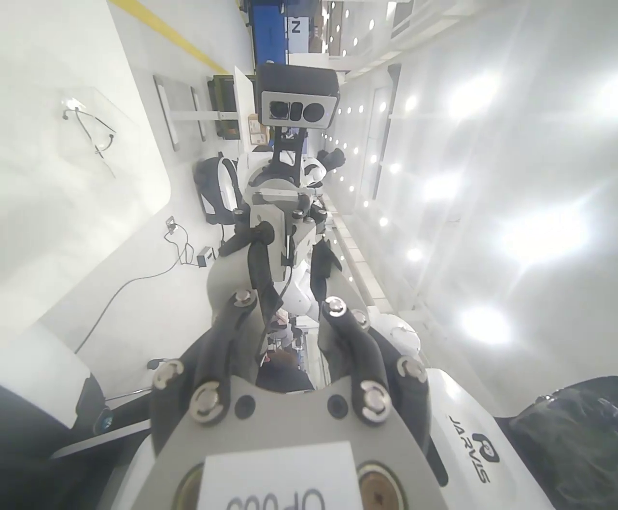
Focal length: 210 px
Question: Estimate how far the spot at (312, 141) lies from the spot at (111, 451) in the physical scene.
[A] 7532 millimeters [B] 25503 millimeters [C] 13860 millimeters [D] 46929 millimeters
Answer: A

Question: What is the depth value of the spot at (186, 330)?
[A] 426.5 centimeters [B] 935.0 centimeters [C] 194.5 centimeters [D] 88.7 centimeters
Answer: C

